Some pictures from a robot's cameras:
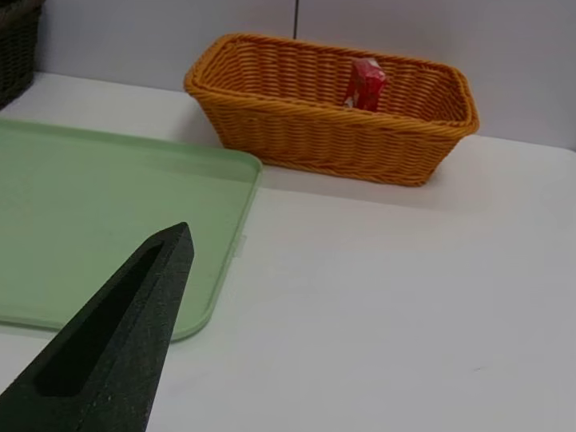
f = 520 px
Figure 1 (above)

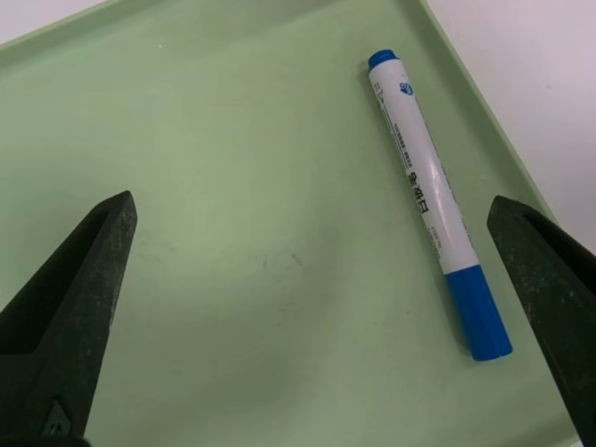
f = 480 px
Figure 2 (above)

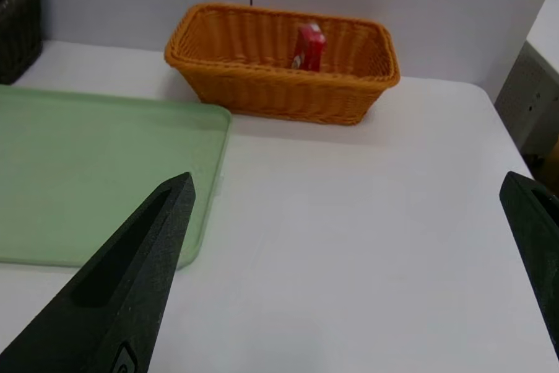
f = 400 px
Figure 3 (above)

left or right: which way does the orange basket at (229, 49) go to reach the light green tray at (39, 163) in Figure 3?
left
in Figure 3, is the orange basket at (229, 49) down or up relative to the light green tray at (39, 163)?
up
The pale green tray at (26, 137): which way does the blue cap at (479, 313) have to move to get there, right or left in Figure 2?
left
